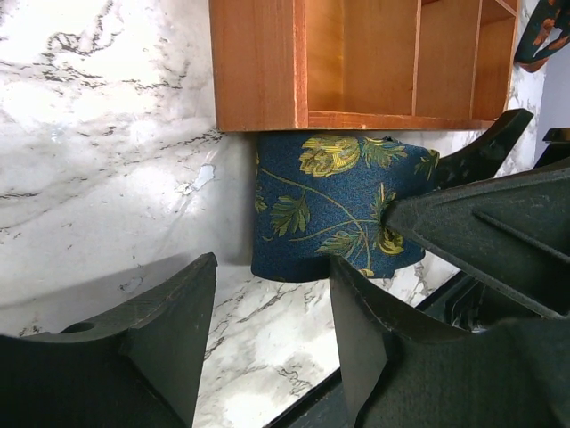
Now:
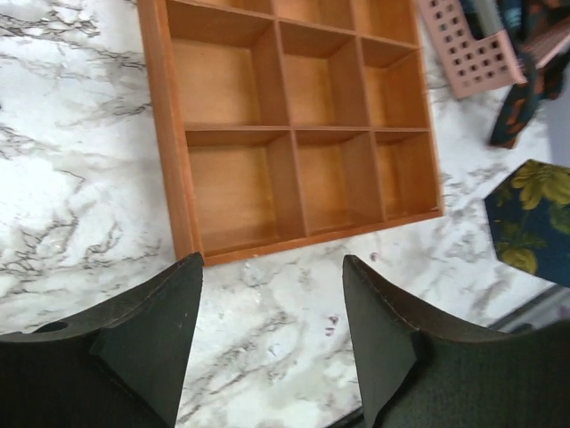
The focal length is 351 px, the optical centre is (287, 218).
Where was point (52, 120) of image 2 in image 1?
out of view
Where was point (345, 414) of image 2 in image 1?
hidden
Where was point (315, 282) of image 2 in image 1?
hidden
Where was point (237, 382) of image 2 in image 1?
[270, 305]
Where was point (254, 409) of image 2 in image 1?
[285, 341]
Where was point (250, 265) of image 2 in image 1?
hidden
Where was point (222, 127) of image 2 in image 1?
out of view
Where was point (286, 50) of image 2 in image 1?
out of view
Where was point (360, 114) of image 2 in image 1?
out of view
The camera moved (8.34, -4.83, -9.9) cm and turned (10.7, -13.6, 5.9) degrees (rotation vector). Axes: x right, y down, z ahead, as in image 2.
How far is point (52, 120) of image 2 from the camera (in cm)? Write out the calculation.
Match in image 1: out of view, so can't triangulate
Depth ~ 22.4 cm
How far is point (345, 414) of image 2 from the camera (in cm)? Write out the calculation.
Match in image 1: hidden, so can't triangulate
Depth ~ 33.5 cm
